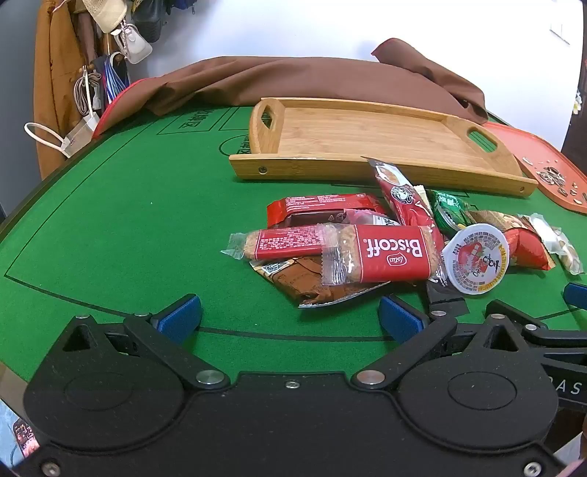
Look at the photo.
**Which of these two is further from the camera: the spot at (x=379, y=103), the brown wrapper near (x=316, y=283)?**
the spot at (x=379, y=103)

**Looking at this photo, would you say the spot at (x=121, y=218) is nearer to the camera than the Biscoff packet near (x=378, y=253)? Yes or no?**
no

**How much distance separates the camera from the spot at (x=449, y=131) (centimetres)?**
~40.4 centimetres

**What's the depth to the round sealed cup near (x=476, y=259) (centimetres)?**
~15.0 centimetres

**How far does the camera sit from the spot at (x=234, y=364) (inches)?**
~5.1 inches

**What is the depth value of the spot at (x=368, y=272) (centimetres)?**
~14.6 centimetres

